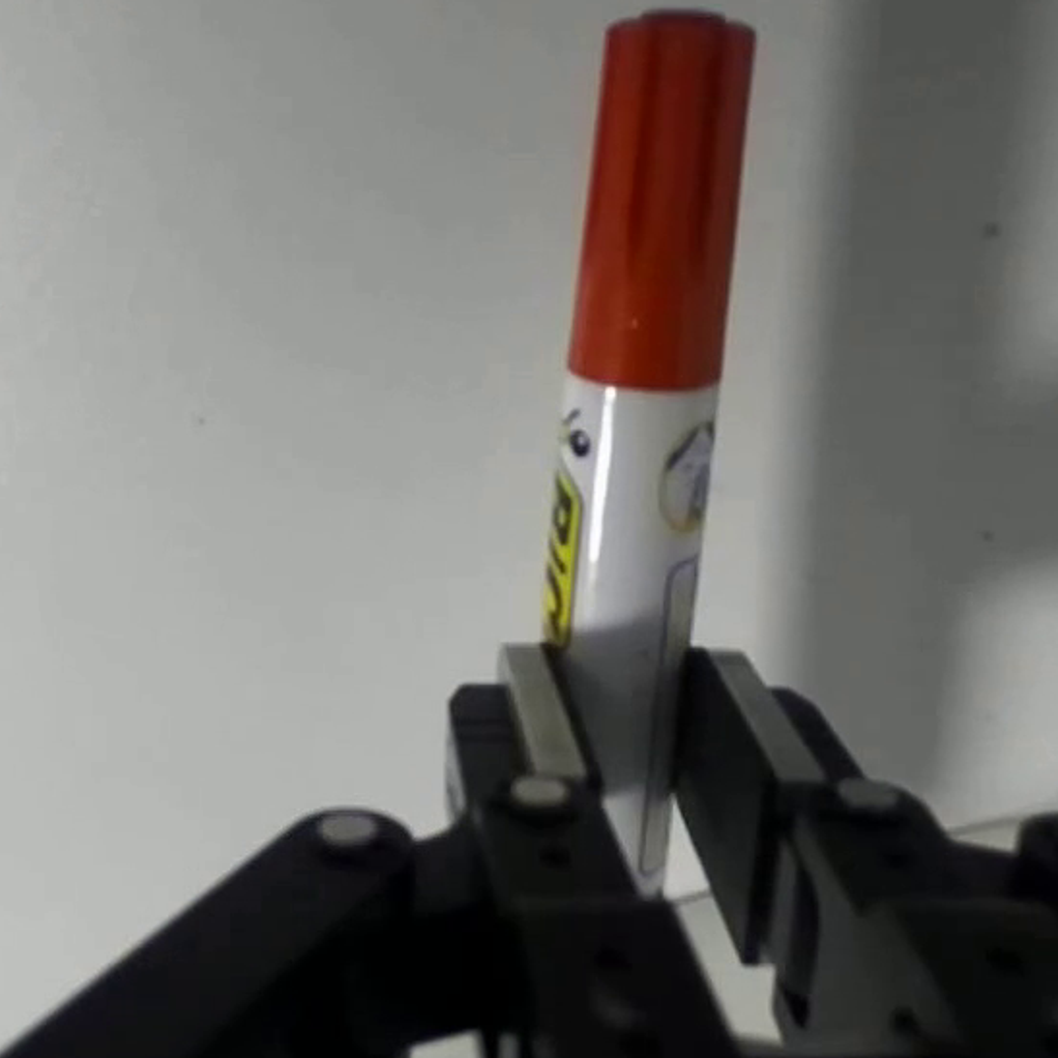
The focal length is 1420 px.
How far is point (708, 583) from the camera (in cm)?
21.2
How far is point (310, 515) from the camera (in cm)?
21.4
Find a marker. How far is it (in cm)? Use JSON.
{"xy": [639, 405], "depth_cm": 15.1}
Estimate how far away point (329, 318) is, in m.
0.20
